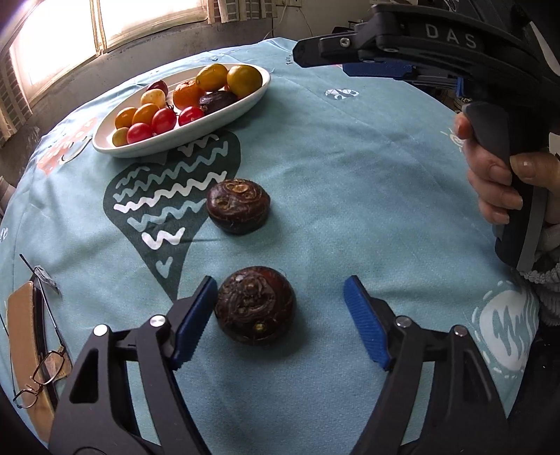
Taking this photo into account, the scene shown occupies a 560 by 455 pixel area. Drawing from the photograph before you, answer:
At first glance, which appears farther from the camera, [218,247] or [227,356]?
[218,247]

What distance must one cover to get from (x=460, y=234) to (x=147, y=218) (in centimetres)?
25.2

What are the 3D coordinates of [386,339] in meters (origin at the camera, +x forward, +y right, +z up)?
(0.064, 0.040, -0.044)

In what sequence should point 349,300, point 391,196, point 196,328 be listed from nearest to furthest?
point 196,328
point 349,300
point 391,196

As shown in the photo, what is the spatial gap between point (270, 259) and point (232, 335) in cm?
5.1

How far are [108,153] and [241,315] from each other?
0.667ft

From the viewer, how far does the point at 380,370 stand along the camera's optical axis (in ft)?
0.279

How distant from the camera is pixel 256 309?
0.312ft

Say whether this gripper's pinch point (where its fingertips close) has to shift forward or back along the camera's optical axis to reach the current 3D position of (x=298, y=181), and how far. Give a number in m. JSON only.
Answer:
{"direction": "forward", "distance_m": 0.034}

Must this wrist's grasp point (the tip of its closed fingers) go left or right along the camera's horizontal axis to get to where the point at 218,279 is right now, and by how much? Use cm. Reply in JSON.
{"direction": "left", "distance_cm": 3.6}

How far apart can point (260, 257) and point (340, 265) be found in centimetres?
4.8

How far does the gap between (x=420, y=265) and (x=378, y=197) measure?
0.201 feet

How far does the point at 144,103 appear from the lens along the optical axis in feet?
0.744

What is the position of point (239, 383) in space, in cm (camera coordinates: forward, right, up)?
(8.7, -2.1, -8.3)

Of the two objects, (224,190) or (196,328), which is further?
(224,190)

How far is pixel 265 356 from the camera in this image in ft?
0.313

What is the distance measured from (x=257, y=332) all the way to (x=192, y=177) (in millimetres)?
138

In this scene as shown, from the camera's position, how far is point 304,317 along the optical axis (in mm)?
107

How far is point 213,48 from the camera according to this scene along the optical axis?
813 mm

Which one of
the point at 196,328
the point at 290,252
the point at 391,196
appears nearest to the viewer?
the point at 196,328

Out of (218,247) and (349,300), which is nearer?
(349,300)

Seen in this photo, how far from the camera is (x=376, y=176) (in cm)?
16.7

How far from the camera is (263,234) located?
138 mm

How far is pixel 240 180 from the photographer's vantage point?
0.146 m

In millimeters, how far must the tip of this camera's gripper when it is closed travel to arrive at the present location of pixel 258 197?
52

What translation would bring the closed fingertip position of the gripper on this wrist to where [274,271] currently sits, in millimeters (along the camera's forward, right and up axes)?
(-22, -3, 10)

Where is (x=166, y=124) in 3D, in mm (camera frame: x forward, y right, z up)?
(193, -123, 106)
